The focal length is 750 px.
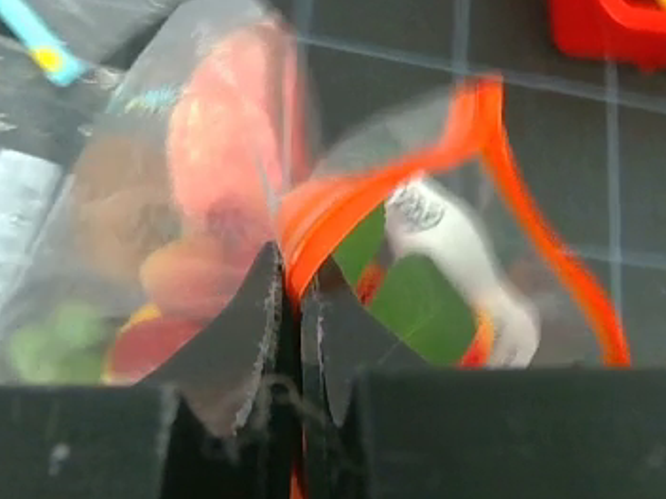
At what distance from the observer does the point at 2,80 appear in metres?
0.39

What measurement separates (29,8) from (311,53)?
163 millimetres

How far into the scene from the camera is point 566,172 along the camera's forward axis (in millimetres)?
470

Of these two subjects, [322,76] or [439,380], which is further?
[322,76]

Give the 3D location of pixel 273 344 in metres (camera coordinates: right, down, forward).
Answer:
(-0.008, 0.012, 0.099)

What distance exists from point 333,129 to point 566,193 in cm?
15.3

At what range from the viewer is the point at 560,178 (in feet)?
1.53

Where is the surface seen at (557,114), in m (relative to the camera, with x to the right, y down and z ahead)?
(0.144, -0.087, 0.476)

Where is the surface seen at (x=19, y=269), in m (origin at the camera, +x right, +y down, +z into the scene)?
(-0.160, 0.010, 0.377)

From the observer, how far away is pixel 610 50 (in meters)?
0.47

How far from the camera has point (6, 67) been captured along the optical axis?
0.39 m

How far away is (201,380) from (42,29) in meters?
0.37

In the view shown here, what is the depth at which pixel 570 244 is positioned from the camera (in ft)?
1.51

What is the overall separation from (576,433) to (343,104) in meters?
0.42

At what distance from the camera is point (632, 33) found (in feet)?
1.36

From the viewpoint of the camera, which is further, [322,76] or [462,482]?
[322,76]

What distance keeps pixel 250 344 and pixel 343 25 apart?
0.38 meters

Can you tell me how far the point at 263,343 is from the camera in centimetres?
9.8

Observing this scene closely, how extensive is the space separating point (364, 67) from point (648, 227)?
0.21 metres

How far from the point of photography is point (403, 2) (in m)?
0.46
